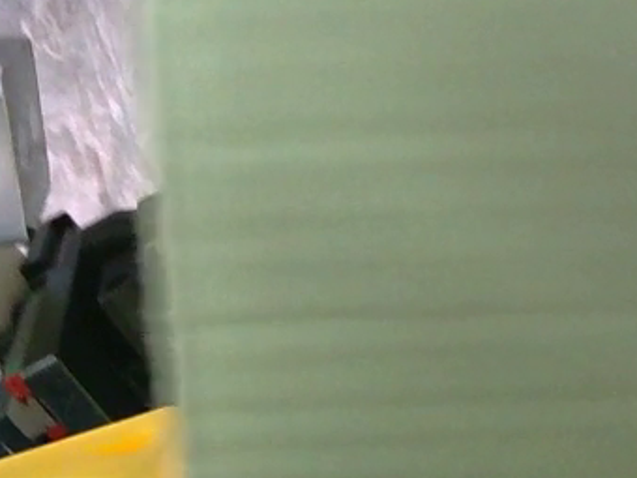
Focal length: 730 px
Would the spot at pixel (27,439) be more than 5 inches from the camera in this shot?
yes

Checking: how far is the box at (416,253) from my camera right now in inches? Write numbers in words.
two inches

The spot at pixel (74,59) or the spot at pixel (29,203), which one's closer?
the spot at pixel (29,203)

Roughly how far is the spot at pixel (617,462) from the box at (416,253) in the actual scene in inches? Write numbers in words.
one inch

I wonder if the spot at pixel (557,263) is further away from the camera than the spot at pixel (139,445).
no

